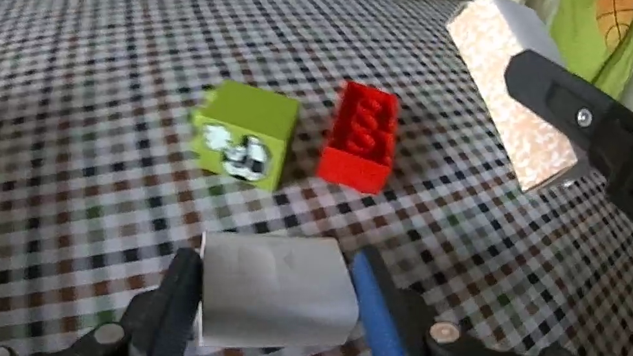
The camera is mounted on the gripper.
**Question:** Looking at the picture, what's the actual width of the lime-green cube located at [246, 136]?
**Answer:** 1.7 inches

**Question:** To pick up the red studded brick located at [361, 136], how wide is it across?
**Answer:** 1.3 inches

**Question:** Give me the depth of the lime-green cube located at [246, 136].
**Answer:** 6.4 inches

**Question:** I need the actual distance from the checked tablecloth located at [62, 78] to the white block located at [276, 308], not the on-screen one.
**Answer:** 7.7 inches

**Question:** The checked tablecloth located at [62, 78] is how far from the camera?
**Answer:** 8.5 inches

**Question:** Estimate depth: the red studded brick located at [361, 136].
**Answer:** 7.4 inches

